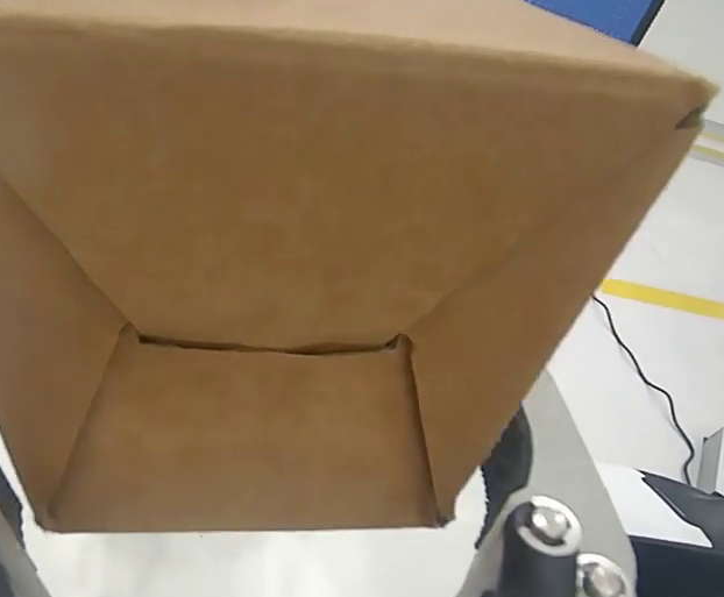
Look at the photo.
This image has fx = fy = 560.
* **camera-to-spot at (567,388) distance:** 1.57 m
* **the spot at (723,83) vs the spot at (218,551) depth delta:** 3.12 m
* **deeper object, the spot at (597,423) vs the spot at (49,475):** the spot at (597,423)
* **lens-to-spot at (569,483) distance:** 0.10 m
* **the spot at (218,551) to the spot at (567,388) dist:** 1.41 m
